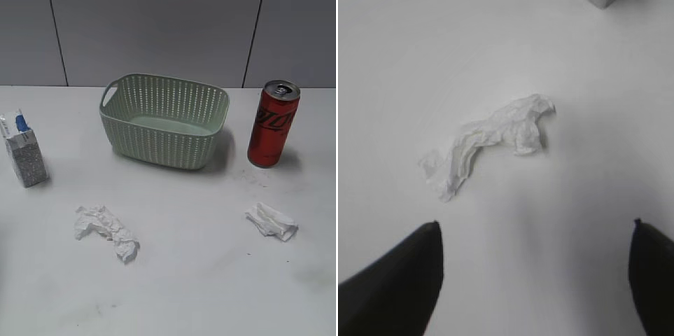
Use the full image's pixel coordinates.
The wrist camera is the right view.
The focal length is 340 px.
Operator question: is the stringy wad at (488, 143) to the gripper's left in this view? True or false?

true

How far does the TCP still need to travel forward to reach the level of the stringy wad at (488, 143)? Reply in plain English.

0.135 metres forward.

